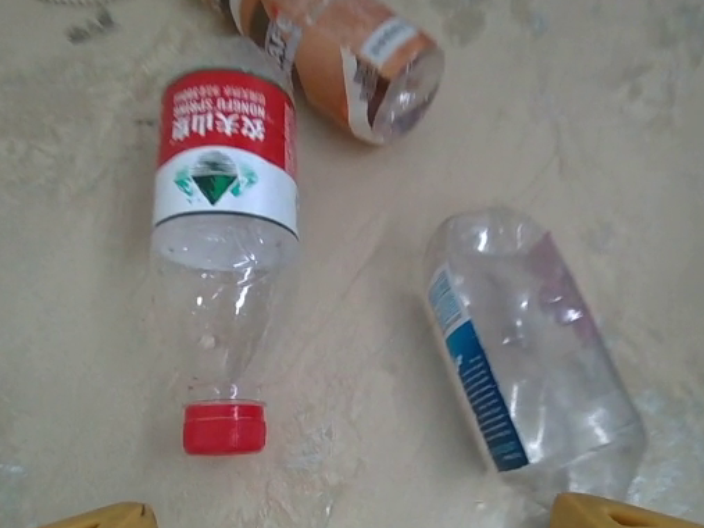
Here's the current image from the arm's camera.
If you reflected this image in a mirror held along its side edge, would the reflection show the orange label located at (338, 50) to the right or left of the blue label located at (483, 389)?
right
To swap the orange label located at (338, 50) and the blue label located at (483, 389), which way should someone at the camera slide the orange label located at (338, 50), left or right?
right
